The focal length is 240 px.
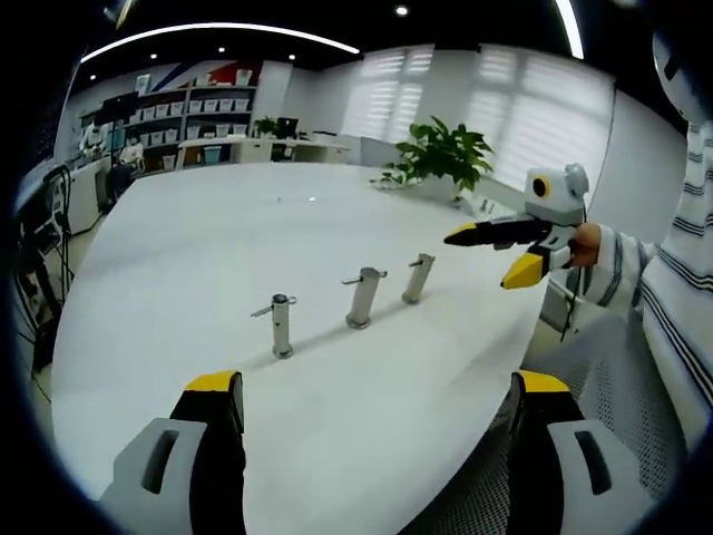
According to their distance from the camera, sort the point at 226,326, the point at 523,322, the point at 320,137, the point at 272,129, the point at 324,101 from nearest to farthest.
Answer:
the point at 226,326, the point at 523,322, the point at 272,129, the point at 320,137, the point at 324,101

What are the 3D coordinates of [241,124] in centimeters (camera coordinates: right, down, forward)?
(-270.2, -307.7, 359.8)

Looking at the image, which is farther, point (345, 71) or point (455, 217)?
point (345, 71)

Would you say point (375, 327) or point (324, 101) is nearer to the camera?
point (375, 327)

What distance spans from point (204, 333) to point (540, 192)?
1.300ft

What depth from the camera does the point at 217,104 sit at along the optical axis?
298.3cm

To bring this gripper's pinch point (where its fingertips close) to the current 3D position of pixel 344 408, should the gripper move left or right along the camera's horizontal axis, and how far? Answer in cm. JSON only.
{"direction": "left", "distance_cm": 2.6}

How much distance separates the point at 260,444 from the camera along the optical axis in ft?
0.399

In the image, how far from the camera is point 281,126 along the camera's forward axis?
9.651ft

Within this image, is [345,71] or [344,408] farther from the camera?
[345,71]

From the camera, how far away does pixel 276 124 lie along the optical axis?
264.8 cm

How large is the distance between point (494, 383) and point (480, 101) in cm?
289.9

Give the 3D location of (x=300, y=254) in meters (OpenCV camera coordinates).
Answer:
(-0.108, -0.028, 0.344)

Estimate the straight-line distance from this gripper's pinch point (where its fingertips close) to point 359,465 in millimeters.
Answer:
80

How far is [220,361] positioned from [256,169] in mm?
851

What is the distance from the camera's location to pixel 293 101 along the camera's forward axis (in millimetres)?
4153

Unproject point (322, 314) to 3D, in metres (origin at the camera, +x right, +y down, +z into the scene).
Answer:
(-0.054, 0.045, 0.251)

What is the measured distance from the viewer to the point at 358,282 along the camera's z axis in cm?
22.2

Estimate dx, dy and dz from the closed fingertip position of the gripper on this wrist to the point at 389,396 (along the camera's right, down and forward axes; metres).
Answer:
(0.011, 0.048, 0.070)

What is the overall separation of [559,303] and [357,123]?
384.6cm

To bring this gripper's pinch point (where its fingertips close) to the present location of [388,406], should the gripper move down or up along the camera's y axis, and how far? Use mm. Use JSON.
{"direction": "down", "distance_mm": 53}

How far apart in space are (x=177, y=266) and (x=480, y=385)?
403 millimetres

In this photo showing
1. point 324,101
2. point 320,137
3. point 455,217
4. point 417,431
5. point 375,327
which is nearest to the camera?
point 417,431

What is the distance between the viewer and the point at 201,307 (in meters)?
0.207

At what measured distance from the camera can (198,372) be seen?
0.148 meters

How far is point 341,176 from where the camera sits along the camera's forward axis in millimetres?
924

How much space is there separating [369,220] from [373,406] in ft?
1.408
